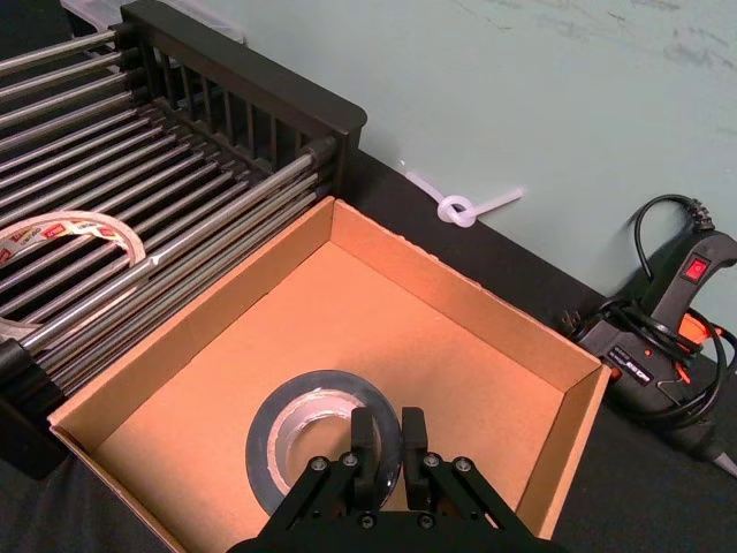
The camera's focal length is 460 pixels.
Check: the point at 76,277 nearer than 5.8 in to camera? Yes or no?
No
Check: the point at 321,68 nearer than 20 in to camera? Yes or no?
Yes
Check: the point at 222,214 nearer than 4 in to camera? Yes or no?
No
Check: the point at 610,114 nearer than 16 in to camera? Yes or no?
Yes
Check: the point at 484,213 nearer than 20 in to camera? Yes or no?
Yes
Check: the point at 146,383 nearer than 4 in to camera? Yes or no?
No
